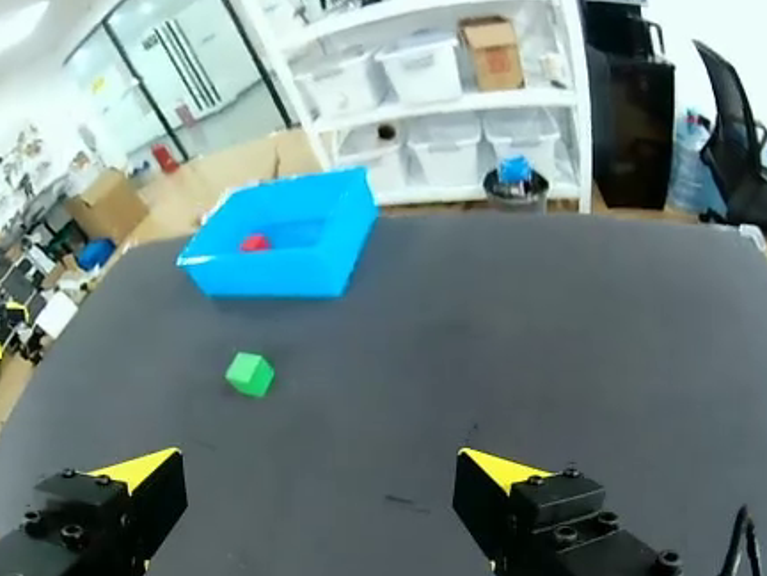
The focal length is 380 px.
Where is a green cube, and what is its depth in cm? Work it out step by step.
Location: (253, 376)
Edges: (233, 363), (269, 386)
Size in the image = √((269 - 233)² + (386 - 363)²) = 43 px
Physical size ≈ 4.2 cm
Depth = focal length × physical size / size in the image = 380 × 4.2 / 43 = 37.1 cm
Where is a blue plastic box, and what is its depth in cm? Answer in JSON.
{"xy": [315, 219], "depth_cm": 53.1}
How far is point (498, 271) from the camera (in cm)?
35.2
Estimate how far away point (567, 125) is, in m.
1.20
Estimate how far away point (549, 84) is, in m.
0.99
